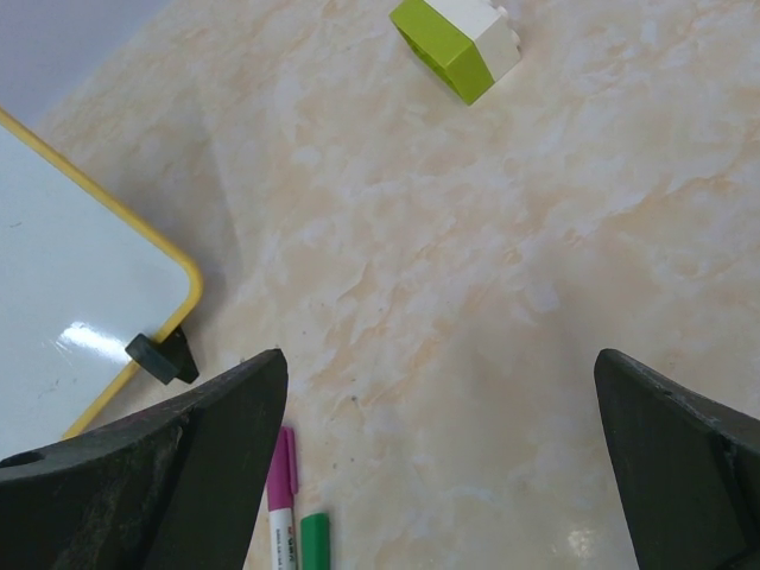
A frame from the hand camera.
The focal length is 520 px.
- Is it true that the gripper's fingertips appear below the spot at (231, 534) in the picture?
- No.
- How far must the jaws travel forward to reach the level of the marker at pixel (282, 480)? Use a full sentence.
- Along the gripper's pointing direction, the marker at pixel (282, 480) lies ahead of the fingertips by 9 millimeters.
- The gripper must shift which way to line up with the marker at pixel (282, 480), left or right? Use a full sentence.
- Relative to the gripper, the marker at pixel (282, 480) is on the left.
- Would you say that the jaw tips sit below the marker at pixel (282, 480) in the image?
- No.
